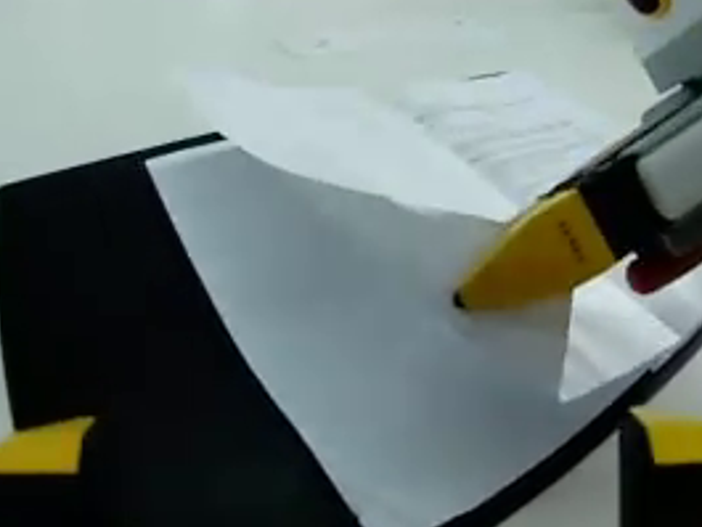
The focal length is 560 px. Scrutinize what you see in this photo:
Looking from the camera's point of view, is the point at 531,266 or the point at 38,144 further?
the point at 38,144

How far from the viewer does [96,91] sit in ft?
1.449

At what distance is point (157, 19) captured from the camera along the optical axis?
59.8 cm

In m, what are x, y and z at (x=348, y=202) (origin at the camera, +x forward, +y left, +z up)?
(0.336, 0.002, 0.037)

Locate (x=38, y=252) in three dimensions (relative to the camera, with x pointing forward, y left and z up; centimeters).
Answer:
(28.5, 17.9, 0.0)

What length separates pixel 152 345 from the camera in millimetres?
247

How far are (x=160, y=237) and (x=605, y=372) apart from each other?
245mm

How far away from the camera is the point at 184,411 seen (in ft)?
0.728

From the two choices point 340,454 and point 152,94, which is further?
point 152,94

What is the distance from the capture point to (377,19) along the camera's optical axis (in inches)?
24.98

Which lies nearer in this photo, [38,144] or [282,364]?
[282,364]

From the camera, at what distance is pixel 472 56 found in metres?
0.556

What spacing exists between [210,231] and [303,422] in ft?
0.442

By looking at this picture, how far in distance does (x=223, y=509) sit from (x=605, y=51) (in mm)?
671

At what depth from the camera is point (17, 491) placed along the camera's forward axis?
2.98 inches

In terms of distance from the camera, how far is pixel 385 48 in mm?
555

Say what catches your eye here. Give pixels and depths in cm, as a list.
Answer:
- folder [123, 361]: 23.8 cm
- page [385, 305]: 27.3 cm

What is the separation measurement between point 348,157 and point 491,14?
0.465 metres
